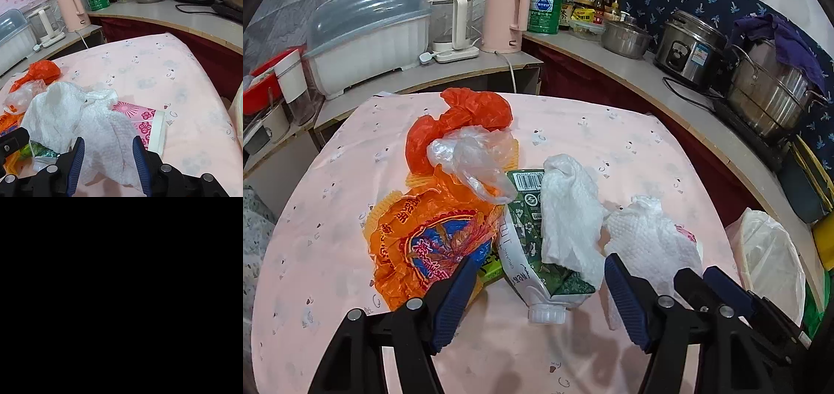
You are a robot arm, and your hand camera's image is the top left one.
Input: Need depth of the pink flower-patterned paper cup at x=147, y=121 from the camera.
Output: 163mm
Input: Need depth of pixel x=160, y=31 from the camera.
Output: 473mm
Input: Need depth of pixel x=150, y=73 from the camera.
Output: 281mm
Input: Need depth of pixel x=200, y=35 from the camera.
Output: 324mm
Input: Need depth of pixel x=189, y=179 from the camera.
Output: 72mm
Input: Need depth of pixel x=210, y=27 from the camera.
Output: 329mm
